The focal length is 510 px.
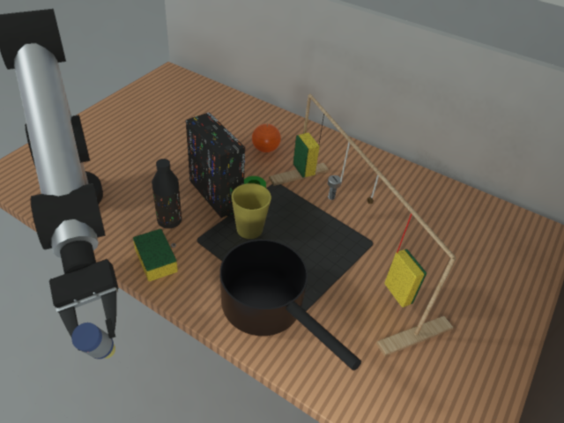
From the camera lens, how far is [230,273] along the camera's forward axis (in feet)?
3.434

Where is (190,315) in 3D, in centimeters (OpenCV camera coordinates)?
(-18.3, 20.9, 100.3)

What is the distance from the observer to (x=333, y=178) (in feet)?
3.716

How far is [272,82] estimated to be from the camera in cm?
153.6

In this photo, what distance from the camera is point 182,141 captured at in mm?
1398

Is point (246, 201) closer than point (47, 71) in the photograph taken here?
No

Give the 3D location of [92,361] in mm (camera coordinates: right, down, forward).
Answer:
(-703, 559, 1845)

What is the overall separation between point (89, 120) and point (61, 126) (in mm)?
527

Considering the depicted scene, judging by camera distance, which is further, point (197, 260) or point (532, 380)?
point (197, 260)

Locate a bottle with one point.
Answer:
(166, 196)

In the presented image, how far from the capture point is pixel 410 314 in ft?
3.448

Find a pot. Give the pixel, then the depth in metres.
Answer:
(270, 286), 1.063 metres

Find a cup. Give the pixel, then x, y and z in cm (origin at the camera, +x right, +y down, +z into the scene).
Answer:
(250, 200), at (-7.2, -2.5, 116.1)

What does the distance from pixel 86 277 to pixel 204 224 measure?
362 millimetres

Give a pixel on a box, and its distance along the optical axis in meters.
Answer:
(214, 161), 1.100 meters

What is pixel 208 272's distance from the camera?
3.552ft

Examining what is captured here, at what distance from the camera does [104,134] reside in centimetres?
139.5

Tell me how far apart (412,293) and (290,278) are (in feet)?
0.815

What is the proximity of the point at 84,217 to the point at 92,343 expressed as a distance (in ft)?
0.790

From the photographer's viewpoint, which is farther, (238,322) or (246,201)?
(246,201)

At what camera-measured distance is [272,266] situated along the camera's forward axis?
108.2 cm
